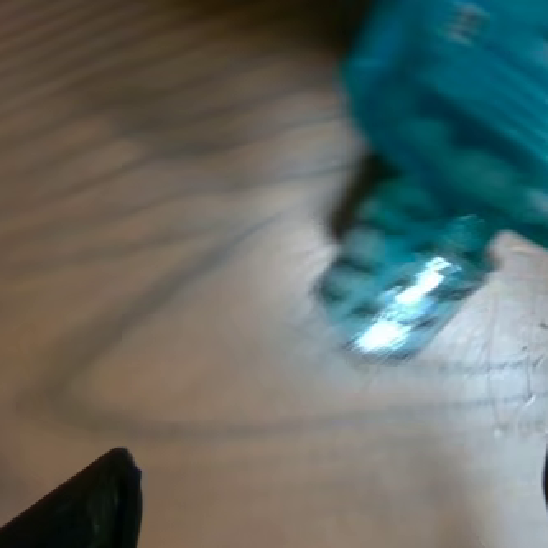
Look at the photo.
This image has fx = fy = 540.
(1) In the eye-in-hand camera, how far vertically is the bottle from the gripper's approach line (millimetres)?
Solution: Move 63 millimetres up.
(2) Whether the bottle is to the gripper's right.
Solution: Yes
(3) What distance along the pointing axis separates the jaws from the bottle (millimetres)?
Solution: About 21 millimetres along the axis.
